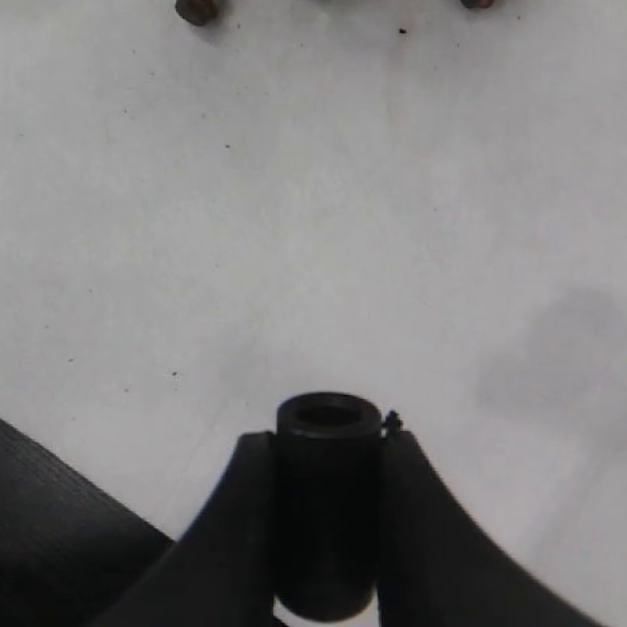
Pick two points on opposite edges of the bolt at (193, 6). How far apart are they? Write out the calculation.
Physical size ≈ 1.7 cm
Endpoints: (176, 6), (215, 6)
Apparent size = 215 - 176 = 39 px
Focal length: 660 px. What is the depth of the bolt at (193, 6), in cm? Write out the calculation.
Depth = focal length * physical size / apparent size = 660 * 1.7 / 39 = 28.8 cm
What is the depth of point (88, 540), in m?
0.301
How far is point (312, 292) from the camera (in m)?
0.296
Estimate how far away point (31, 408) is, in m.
0.309
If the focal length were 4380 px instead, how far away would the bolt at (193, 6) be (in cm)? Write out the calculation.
Depth = focal length * physical size / apparent size = 4380 * 1.7 / 39 = 190.9 cm
